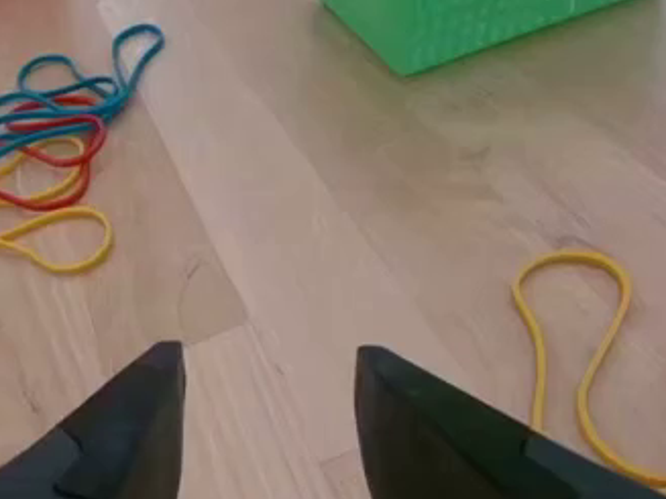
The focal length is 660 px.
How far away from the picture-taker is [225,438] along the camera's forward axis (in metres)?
0.177

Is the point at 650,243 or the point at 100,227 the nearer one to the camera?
the point at 650,243

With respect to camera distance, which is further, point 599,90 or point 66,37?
point 66,37

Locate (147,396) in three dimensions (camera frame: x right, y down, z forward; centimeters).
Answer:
(-2.3, 1.8, 7.9)

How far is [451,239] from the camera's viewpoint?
22.2cm

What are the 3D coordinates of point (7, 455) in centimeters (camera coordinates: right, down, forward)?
(-9.2, 5.9, 17.4)

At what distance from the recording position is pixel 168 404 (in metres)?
0.080

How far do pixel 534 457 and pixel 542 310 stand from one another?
0.437ft

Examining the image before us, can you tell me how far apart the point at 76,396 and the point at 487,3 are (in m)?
0.206

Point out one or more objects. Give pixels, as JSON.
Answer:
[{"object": "yellow band", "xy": [577, 365]}]

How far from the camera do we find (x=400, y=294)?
20.7 cm

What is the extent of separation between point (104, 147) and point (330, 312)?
131 mm

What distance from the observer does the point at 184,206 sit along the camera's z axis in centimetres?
24.0

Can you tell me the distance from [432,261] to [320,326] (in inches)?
1.67

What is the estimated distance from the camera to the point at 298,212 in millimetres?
234

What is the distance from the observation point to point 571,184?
23.5 cm

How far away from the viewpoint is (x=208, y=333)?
0.201m

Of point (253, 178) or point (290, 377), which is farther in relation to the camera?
point (253, 178)
